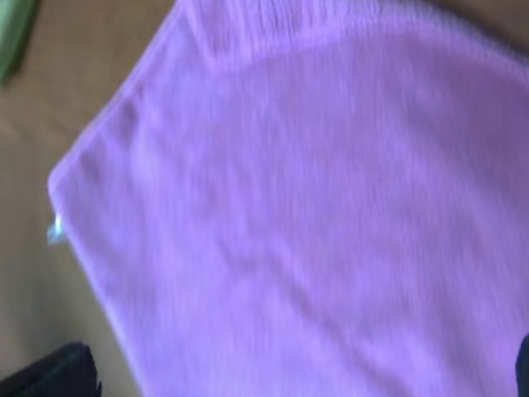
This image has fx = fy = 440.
Question: Is the soft lilac cloth at pixel [355, 201] leftwards compared to the claw? Answer yes or no.
Answer: No.

Question: How much more must the gripper move forward for its fingers to be level with the soft lilac cloth at pixel [355, 201] in millimeters? Leave out the unit.
Answer: 129

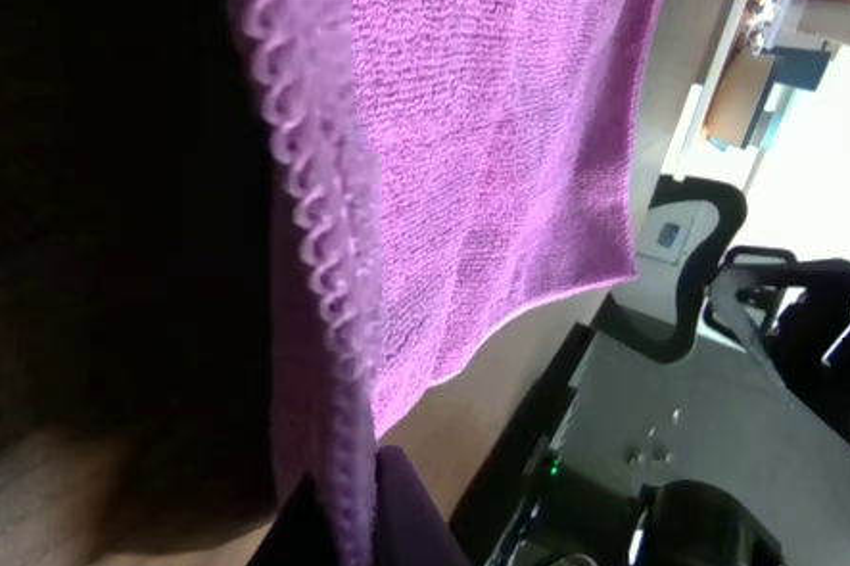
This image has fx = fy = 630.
Question: Is the soft lilac cloth at pixel [448, 23] leftwards compared to the claw? Answer yes or no.
Answer: No.

Question: How much more must the gripper move forward for its fingers to be level with the soft lilac cloth at pixel [448, 23] in millimeters? Leave out the unit.
Answer: 71

